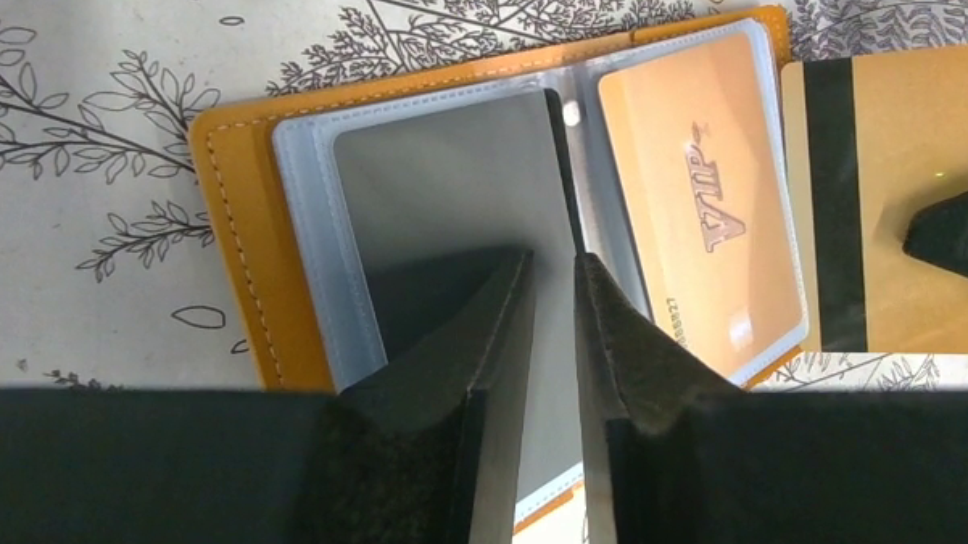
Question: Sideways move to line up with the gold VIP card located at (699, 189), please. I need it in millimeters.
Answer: right by 36 mm

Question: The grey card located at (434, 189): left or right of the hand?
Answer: left

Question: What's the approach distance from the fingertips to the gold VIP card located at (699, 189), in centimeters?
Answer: 2.9 cm

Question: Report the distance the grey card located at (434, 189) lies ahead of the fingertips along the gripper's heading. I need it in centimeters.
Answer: 0.6 cm

